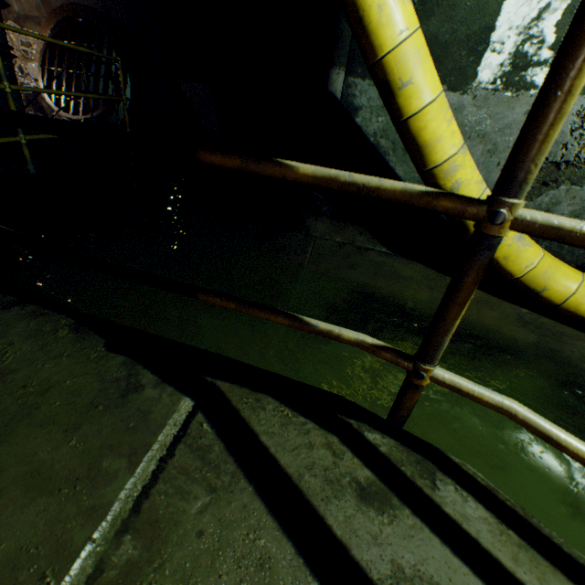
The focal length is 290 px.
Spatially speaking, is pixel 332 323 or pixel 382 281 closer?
pixel 332 323

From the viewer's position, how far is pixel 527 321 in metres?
3.08

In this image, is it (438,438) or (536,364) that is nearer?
(438,438)

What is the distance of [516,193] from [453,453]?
2052 mm

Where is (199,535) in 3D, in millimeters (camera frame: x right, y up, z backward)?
(-211, -553, -667)

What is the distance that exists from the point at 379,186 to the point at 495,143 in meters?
3.30

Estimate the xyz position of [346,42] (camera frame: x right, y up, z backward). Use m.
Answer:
(0.57, 2.61, -3.05)

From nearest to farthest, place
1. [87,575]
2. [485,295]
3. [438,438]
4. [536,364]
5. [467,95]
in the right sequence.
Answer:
[87,575], [438,438], [536,364], [467,95], [485,295]

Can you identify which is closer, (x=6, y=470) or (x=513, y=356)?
(x=6, y=470)

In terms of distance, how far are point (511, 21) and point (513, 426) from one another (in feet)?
11.5

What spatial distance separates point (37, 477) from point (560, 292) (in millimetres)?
3848

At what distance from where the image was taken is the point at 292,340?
111 inches

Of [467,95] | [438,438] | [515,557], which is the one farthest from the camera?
[467,95]

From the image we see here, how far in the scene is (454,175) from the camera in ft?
8.54

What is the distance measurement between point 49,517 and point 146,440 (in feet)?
0.77

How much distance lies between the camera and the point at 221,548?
651mm

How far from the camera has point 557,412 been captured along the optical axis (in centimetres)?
230

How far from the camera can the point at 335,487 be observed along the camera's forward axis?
79 centimetres

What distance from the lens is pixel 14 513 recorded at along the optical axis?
0.66 m

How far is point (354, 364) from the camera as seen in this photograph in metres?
2.65

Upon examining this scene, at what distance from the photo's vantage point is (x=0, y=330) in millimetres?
1114

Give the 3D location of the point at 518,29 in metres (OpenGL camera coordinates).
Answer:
(2.03, 2.36, -2.62)

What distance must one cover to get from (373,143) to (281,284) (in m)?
1.98
